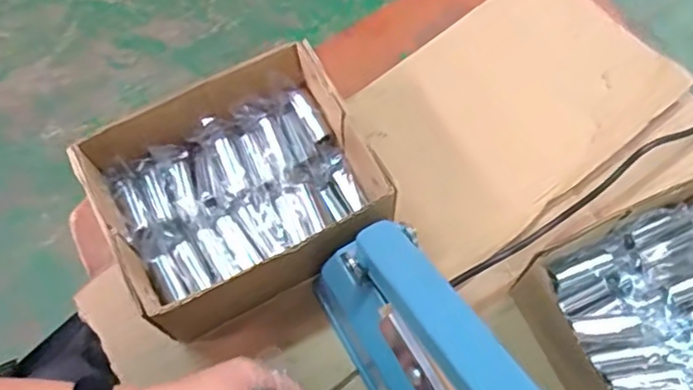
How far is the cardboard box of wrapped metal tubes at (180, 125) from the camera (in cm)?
47.4
